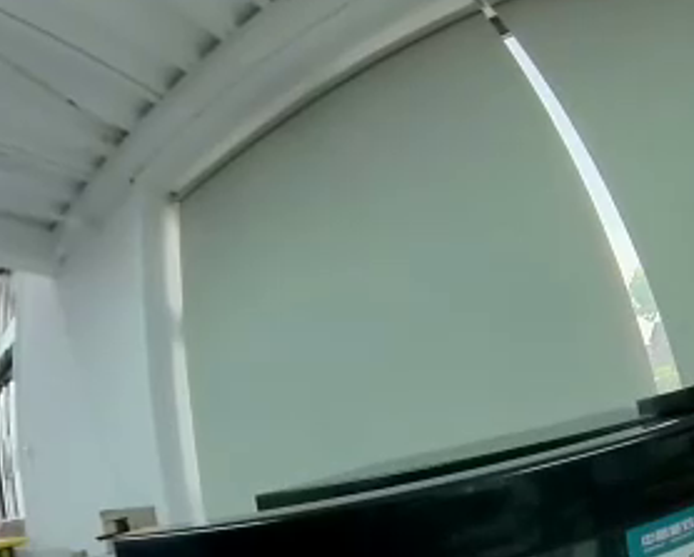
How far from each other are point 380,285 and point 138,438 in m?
1.171

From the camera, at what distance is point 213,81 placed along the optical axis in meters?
1.613

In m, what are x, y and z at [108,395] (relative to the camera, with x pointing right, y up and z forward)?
(-1.140, -0.493, 1.575)

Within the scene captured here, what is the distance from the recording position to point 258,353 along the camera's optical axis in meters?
1.391

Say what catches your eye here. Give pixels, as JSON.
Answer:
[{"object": "fridge", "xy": [570, 510]}]

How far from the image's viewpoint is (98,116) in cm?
171.0

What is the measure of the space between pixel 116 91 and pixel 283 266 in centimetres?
120.5

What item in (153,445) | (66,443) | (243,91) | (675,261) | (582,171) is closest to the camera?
(675,261)

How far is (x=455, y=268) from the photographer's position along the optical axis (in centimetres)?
110.8

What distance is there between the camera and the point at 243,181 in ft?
5.607

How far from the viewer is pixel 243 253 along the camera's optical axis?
5.175 ft

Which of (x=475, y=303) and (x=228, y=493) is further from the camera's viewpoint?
(x=228, y=493)

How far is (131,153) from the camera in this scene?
71.93 inches

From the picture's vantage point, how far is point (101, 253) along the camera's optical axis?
192.5 centimetres

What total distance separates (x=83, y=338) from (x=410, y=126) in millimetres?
1897

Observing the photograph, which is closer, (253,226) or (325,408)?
(325,408)

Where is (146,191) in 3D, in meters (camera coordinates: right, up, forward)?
(-0.991, 0.473, 1.847)

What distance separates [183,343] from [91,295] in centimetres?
73.3
